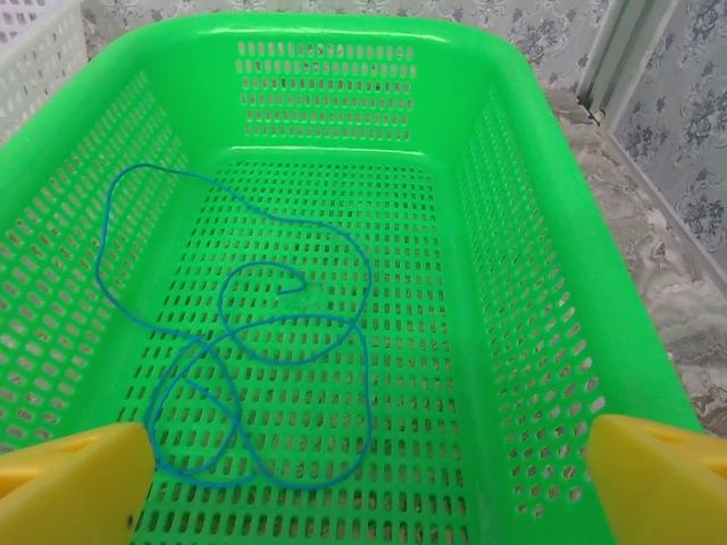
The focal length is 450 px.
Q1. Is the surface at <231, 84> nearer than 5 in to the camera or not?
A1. Nope.

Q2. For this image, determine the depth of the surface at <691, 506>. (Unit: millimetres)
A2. 66 mm.

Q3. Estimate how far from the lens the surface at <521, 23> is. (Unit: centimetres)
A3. 44.3 cm.

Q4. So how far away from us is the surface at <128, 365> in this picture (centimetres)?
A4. 23.4 cm.

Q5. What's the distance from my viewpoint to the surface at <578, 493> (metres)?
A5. 0.151 m.

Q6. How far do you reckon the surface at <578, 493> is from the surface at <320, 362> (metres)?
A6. 0.133 m.

